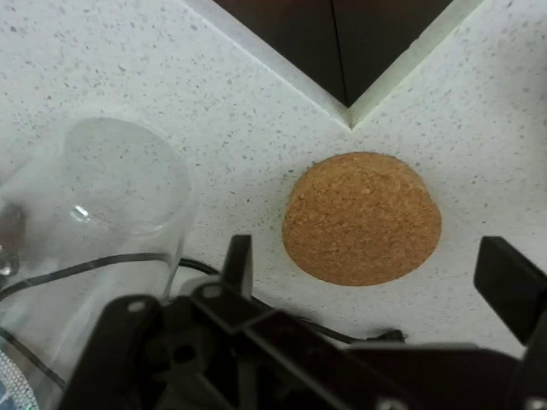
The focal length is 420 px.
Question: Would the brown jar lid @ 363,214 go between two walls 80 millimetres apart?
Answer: No.

